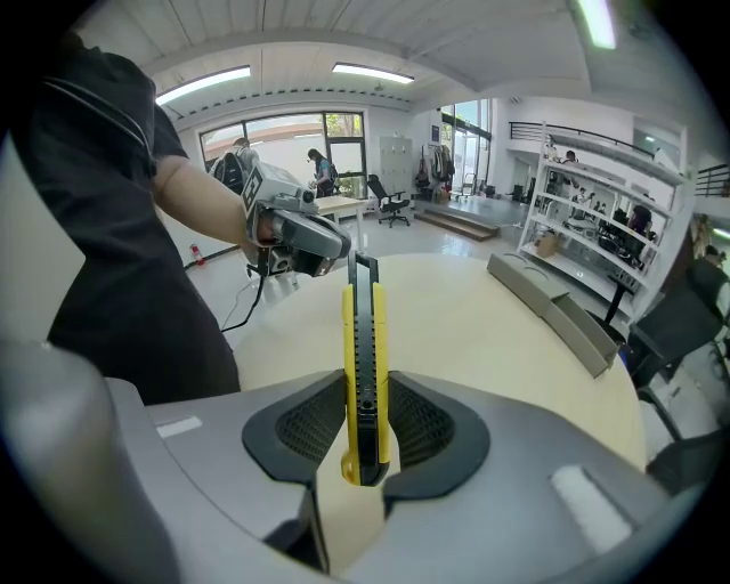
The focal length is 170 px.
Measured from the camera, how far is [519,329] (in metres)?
0.32

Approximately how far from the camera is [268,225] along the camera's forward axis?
0.20m

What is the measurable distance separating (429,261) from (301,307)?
455mm

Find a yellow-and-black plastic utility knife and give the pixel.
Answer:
(363, 342)

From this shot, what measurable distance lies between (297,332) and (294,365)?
0.282 feet

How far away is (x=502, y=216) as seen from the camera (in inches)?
134.48

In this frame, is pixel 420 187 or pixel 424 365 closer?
pixel 424 365

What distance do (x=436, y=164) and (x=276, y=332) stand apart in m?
5.16

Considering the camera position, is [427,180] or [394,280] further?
[427,180]

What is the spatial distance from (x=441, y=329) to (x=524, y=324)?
22.1cm

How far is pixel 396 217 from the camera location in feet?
11.44

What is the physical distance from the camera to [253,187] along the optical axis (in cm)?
19.7

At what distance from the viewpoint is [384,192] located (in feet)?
11.16

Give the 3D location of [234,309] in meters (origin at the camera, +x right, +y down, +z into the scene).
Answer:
(-1.409, 0.238, 1.571)

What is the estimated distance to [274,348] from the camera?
13.31 inches

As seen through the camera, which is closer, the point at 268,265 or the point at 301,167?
the point at 268,265

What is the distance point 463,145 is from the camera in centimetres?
442.2

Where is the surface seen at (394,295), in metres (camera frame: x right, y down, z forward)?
(0.076, 0.023, 0.460)
